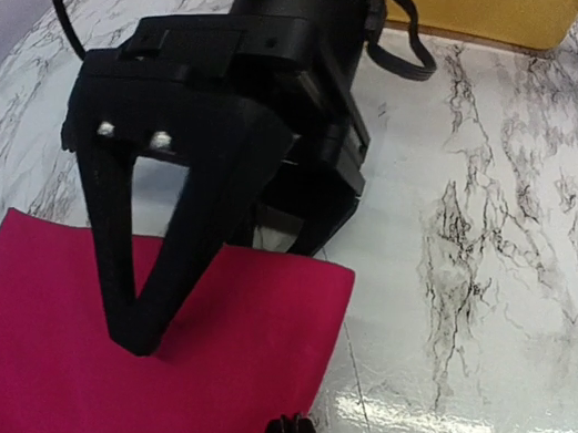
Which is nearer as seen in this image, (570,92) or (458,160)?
(458,160)

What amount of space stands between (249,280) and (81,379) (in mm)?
113

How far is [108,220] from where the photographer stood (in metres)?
0.10

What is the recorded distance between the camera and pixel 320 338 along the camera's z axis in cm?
11.8

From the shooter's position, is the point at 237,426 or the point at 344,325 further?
the point at 344,325

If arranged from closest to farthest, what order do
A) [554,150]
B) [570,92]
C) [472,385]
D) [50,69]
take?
[472,385] < [554,150] < [570,92] < [50,69]

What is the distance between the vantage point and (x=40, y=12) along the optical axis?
1.253 ft

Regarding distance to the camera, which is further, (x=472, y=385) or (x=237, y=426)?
(x=472, y=385)

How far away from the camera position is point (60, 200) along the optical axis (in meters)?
0.23

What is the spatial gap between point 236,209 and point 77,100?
63mm

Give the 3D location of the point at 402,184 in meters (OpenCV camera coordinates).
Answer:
(0.066, -0.019, 0.212)

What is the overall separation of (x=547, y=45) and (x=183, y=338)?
351mm

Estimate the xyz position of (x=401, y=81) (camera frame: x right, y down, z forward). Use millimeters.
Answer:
(80, -98, 250)

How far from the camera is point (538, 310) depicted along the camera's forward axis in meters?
0.17

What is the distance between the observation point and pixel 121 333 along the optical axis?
0.10 m

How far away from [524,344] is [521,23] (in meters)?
0.25

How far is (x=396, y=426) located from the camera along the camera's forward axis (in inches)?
6.02

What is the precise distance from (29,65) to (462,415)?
482 millimetres

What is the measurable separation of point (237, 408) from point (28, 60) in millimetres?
418

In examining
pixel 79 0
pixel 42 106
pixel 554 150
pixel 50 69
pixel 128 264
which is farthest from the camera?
pixel 79 0

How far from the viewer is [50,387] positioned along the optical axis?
163 millimetres

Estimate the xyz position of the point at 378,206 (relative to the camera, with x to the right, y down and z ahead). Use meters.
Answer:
(0.050, -0.006, 0.207)

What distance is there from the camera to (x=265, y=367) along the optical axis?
0.405 ft
